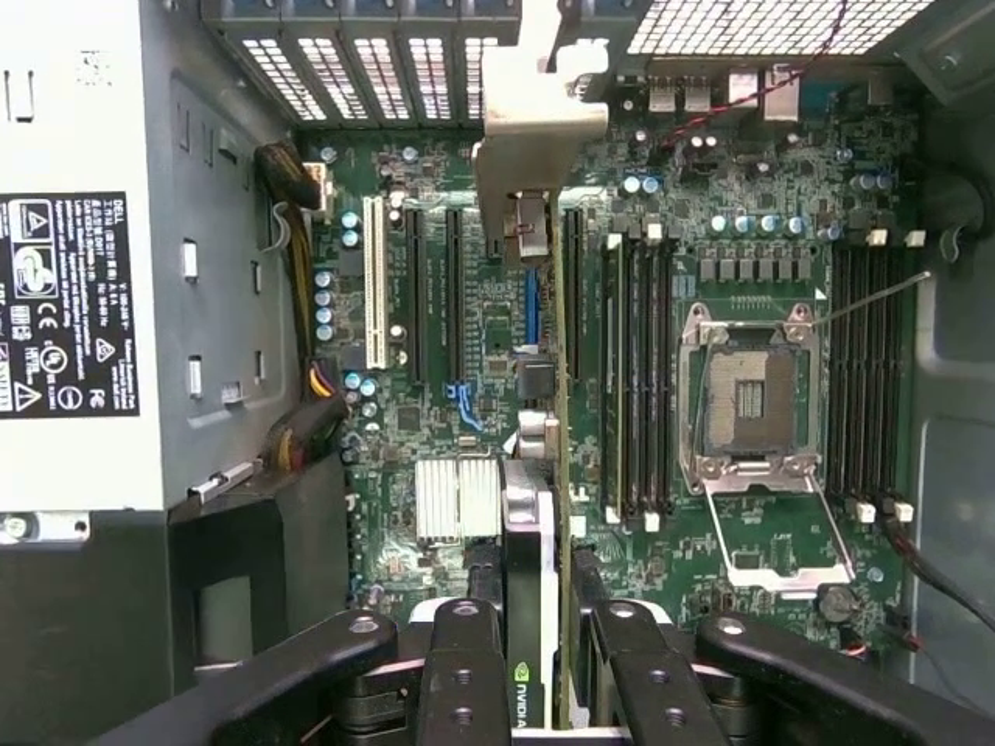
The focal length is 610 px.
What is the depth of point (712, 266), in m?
0.315
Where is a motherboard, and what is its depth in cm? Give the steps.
Position in the image: (723, 244)
Edge pixels: (343, 375), (909, 366)
Apparent size = sqrt((909 - 343)^2 + (375 - 366)^2) = 566 px
Real size: about 30.2 cm
Distance from the camera = focal length * real size / apparent size = 610 * 30.2 / 566 = 32.5 cm
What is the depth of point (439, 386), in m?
0.323
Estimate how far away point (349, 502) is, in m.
0.321
